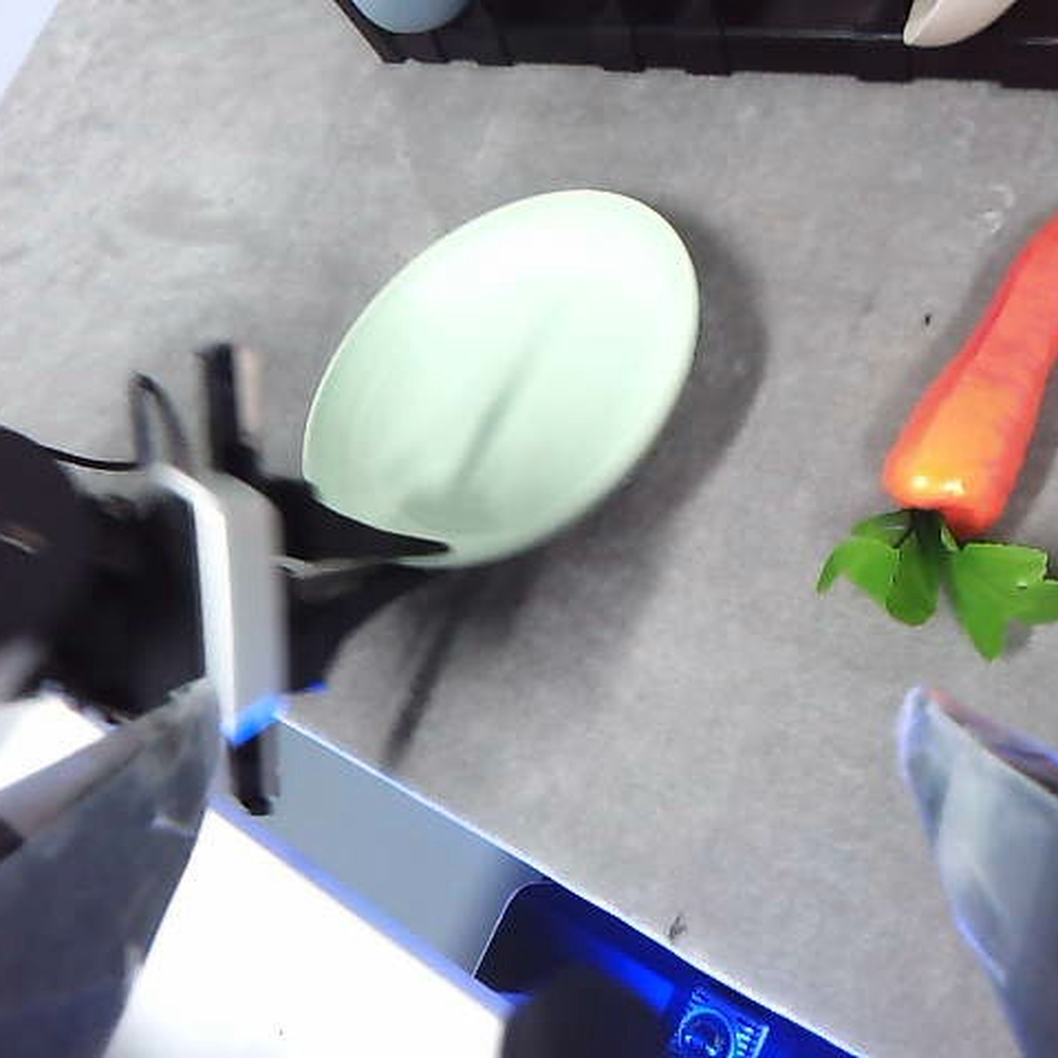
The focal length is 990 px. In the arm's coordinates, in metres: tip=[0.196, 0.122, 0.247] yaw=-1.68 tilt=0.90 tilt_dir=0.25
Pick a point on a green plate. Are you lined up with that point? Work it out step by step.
Green plate: at (499, 386)
Going straight down, the gripper lands at: (849, 897)
Gap right in the picture ≈ -0.137 m
Gap up in the picture ≈ 0.231 m
Picture right, in the arm's axes = (cos(yaw), sin(yaw)) = (cos(-1.68), sin(-1.68)) = (-0.109, -0.994)
Picture up, in the arm's axes = (-sin(yaw), cos(yaw)) = (0.994, -0.109)
Move = gap right · picture right + gap up · picture up = -0.137 · (-0.109, -0.994) + 0.231 · (0.994, -0.109) = (0.245, 0.111) m
New position = tip + move = (0.196, 0.122) + (0.245, 0.111) = (0.441, 0.233) m
Length of the move = √(0.245² + 0.111²) = 0.269 m
Lined up (within 0.02 m)? 0.269 ≥ 0.02, so no
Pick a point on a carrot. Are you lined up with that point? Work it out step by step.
Carrot: at (955, 461)
Going straight down, the gripper lands at: (849, 897)
Gap right in the picture ≈ 0.055 m
Gap up in the picture ≈ 0.130 m
Picture right, in the arm's axes = (cos(yaw), sin(yaw)) = (cos(-1.68), sin(-1.68)) = (-0.109, -0.994)
Picture up, in the arm's axes = (-sin(yaw), cos(yaw)) = (0.994, -0.109)
Move = gap right · picture right + gap up · picture up = 0.055 · (-0.109, -0.994) + 0.130 · (0.994, -0.109) = (0.123, -0.069) m
New position = tip + move = (0.196, 0.122) + (0.123, -0.069) = (0.319, 0.053) m
Length of the move = √(0.123² + (-0.069)²) = 0.141 m
Lined up (within 0.02 m)? 0.141 ≥ 0.02, so no
